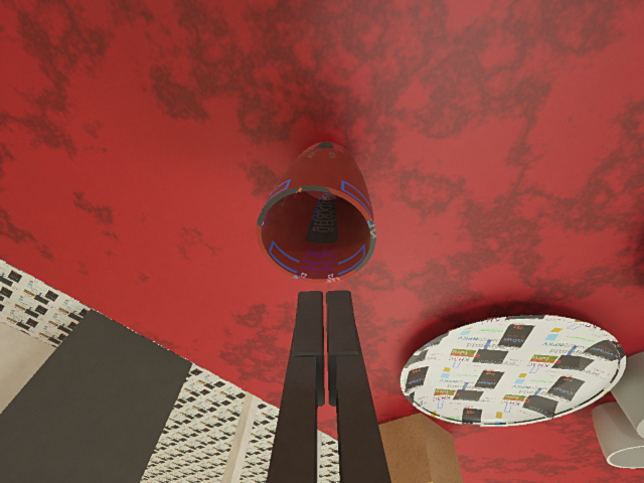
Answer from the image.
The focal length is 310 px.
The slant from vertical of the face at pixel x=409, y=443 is 0 degrees.
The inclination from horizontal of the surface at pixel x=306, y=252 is 86 degrees.
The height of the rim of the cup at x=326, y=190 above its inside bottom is 7 cm.
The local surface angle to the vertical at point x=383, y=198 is 90 degrees.
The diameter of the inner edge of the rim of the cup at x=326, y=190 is 5 cm.
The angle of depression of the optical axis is 52 degrees.
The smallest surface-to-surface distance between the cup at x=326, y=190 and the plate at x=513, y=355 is 16 cm.
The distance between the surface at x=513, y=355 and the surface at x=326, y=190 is 29 cm.
